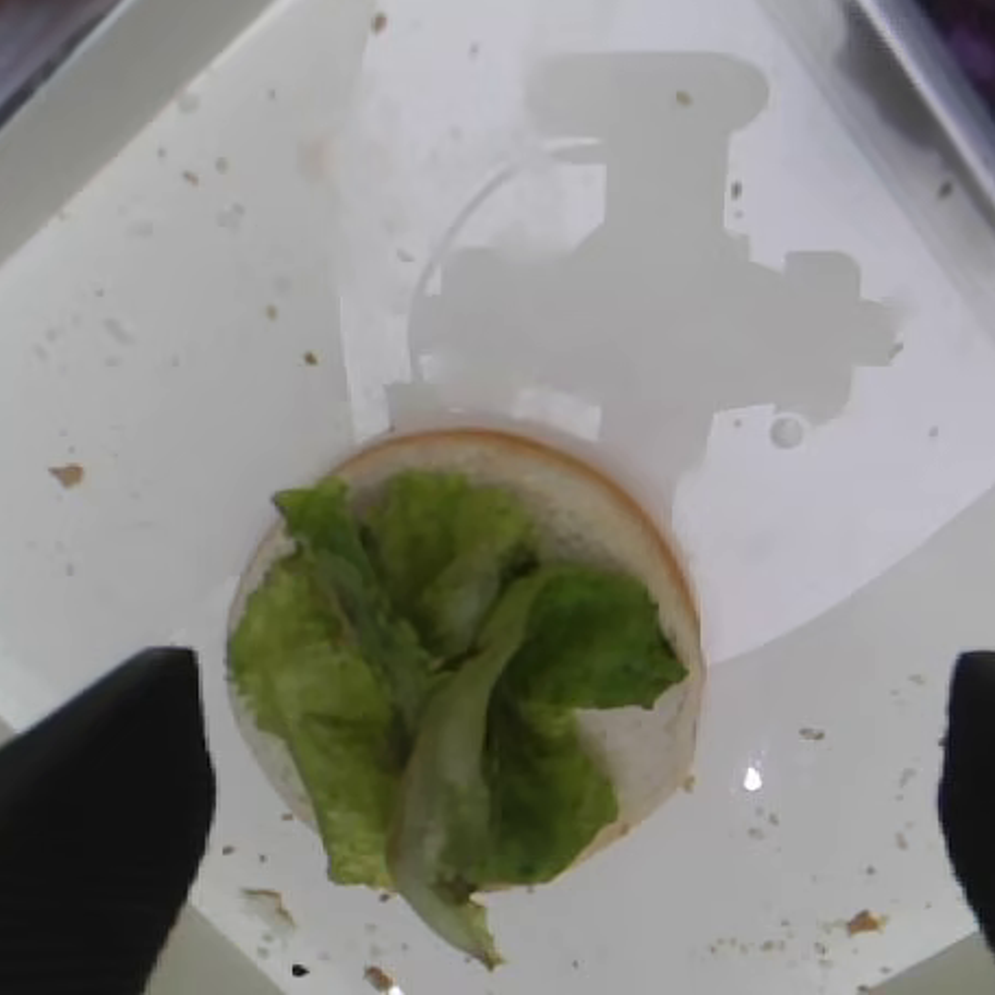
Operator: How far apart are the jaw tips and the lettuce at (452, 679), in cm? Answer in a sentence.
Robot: The distance separating the lettuce at (452, 679) from the fingertips is 5.7cm.
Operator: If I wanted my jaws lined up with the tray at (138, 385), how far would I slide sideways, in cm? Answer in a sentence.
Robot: The side-to-side move that centers the gripper on the tray at (138, 385) is 8.5cm to the left.
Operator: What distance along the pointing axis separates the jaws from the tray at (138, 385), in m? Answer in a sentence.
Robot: The along-axis distance from the fingertips to the tray at (138, 385) works out to 0.099m.
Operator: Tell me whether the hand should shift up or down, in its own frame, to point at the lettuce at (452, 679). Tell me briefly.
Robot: It's down in the gripper's frame.
